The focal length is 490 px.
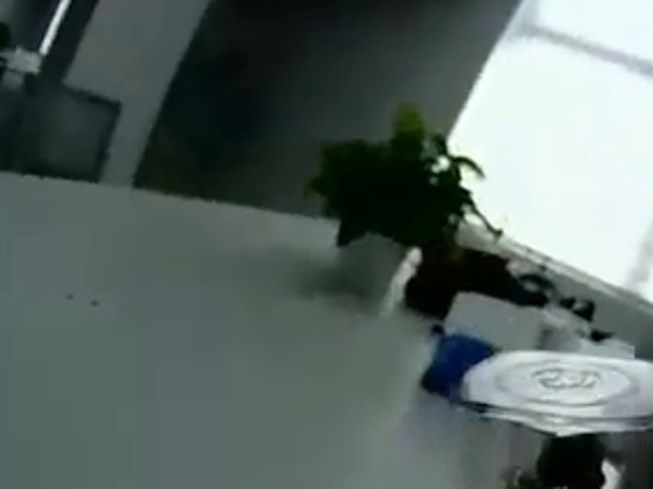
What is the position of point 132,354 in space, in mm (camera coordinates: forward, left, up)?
(456, 202, -95)

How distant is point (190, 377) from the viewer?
1.490 ft

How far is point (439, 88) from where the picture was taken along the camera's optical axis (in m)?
2.371

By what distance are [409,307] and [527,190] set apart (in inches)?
57.22

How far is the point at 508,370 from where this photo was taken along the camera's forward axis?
94 mm

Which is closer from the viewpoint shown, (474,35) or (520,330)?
(520,330)

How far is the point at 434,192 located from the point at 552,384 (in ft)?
2.887

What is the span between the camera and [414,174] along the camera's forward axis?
3.082 feet

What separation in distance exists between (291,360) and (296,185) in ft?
7.296

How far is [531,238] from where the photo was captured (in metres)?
2.152

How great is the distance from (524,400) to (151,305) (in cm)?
56.3

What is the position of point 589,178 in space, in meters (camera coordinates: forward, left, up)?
(2.017, -1.189, 0.331)

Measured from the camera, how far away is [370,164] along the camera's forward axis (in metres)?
0.963

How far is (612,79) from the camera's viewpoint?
1989 millimetres

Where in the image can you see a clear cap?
(564, 390)

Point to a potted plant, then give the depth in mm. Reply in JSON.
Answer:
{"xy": [402, 185], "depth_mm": 935}

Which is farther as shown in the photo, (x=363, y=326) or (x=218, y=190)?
(x=218, y=190)

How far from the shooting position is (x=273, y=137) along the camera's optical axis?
2.824 meters

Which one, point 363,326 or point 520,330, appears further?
point 363,326
